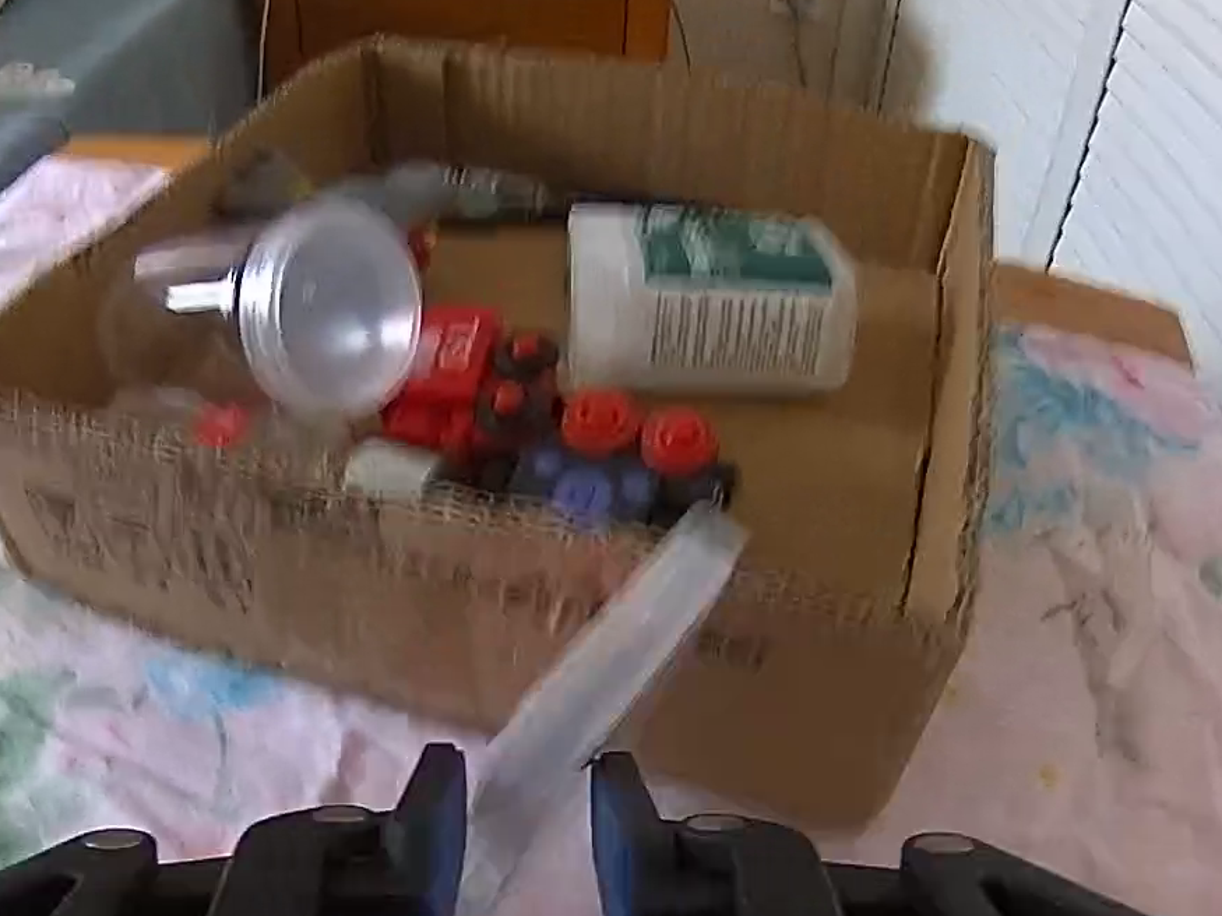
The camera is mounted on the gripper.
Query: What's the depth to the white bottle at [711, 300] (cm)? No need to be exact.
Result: 28
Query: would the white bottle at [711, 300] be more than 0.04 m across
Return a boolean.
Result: true
